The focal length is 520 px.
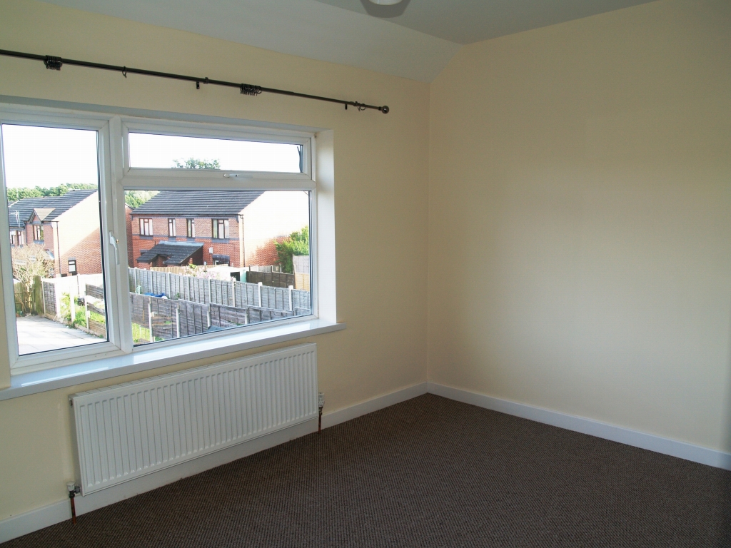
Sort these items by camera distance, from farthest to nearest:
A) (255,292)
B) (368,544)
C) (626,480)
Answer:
(255,292) > (626,480) > (368,544)

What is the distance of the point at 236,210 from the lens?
3270 mm

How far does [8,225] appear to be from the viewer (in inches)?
96.3

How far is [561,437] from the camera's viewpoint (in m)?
3.43

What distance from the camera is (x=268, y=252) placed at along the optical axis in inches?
136

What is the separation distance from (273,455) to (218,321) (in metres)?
0.90

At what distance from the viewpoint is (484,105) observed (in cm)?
376

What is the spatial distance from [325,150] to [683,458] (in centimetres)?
297

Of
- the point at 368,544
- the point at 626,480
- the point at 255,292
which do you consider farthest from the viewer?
the point at 255,292

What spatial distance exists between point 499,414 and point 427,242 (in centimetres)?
143

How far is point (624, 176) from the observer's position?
3211 mm

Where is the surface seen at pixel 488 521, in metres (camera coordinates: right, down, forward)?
(0.60, 1.22, 2.53)

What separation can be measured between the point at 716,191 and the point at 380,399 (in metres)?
2.55

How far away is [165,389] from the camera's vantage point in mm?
2721

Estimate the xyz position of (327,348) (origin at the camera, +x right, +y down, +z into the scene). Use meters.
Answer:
(-0.26, 0.51, 3.56)

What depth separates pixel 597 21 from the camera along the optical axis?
320 cm

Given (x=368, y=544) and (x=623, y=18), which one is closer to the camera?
(x=368, y=544)

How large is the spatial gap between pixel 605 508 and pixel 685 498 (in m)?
0.46

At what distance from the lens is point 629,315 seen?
3256 mm

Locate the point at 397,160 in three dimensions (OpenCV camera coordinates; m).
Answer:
(0.24, -0.85, 3.87)

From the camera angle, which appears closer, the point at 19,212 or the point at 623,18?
the point at 19,212

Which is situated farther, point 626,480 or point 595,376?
point 595,376

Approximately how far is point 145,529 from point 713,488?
2945 mm
